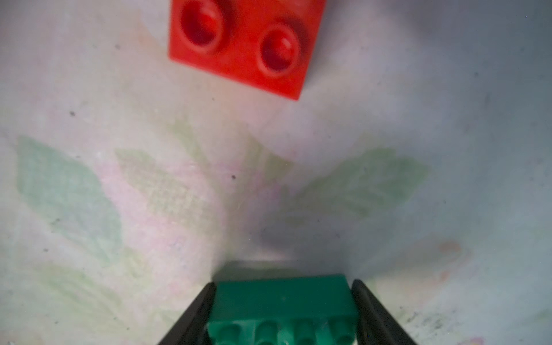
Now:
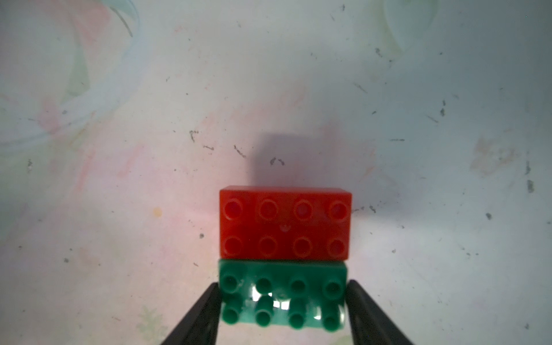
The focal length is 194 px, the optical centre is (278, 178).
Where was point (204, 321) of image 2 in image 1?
on the gripper
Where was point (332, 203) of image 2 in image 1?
moved
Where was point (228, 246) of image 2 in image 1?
moved
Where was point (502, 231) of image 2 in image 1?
out of view
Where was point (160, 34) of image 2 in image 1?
out of view
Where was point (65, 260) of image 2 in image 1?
out of view
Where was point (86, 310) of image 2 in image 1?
out of view
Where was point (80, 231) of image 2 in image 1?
out of view
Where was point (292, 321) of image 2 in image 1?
moved
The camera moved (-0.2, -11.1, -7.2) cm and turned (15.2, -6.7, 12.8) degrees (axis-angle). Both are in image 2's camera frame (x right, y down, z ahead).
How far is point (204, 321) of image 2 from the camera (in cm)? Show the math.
Match in image 1: it moves with the camera, so can't triangulate
Estimated depth ≈ 7.6 cm
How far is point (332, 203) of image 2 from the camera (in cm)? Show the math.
Match in image 1: it moved, so can't triangulate
Estimated depth ≈ 8.1 cm
